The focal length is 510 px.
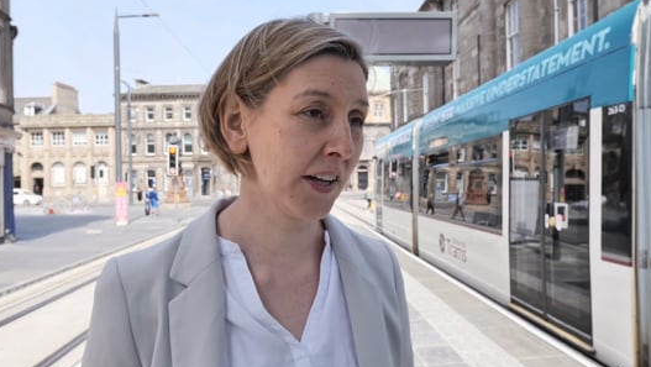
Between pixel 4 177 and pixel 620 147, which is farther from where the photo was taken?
pixel 4 177

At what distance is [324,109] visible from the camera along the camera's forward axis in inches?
46.6

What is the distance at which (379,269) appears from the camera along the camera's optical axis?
58.9 inches

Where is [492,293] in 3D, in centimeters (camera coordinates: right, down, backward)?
(259, 171, -794)

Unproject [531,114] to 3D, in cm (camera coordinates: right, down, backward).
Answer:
(261, -88, -645)

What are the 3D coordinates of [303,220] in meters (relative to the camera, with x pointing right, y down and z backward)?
(-0.06, 0.10, -1.33)

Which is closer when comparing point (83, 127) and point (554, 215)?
point (554, 215)

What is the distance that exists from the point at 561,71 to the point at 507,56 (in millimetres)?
15797

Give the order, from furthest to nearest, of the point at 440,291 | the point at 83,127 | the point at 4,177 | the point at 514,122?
the point at 83,127 > the point at 4,177 > the point at 440,291 > the point at 514,122

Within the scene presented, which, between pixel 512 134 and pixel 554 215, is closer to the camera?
pixel 554 215

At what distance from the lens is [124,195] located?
22.7m

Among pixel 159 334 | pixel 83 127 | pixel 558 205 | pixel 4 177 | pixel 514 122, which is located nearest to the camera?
pixel 159 334

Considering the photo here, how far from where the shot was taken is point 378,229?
1983 cm

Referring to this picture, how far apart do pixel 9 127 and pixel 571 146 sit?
17.3 meters

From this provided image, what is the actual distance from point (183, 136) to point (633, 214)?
62233 millimetres

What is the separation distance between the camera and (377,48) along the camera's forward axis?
838 centimetres

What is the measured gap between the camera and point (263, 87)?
3.92ft

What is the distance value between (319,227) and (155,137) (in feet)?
213

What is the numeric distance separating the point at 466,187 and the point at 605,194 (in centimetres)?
421

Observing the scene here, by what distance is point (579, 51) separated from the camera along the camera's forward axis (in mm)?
5287

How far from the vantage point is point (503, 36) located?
20951 mm

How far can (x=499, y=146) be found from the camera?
7.49 m

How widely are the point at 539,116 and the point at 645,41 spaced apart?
1.95 meters
